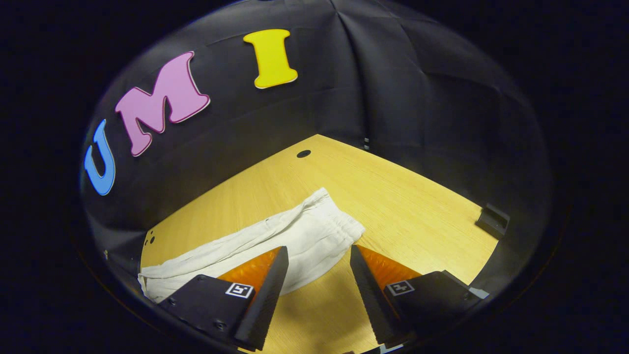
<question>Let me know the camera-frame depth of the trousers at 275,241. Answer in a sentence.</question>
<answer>The depth of the trousers at 275,241 is 25.2 cm.</answer>
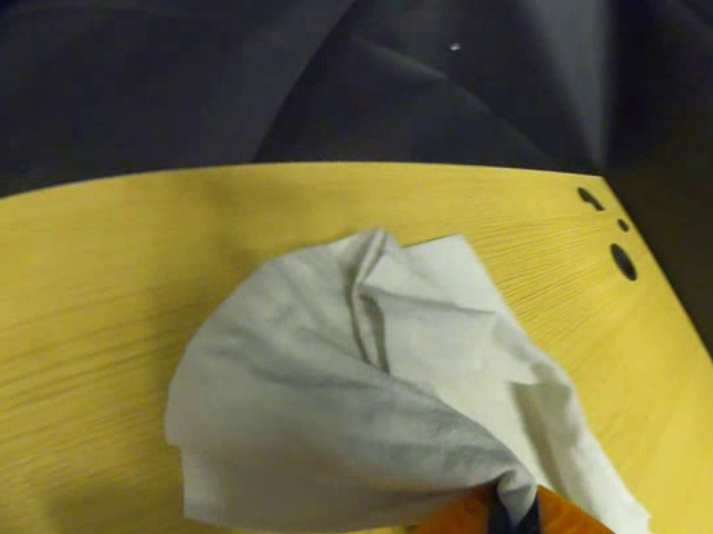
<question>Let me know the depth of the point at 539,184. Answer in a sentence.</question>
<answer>The depth of the point at 539,184 is 41.1 cm.</answer>
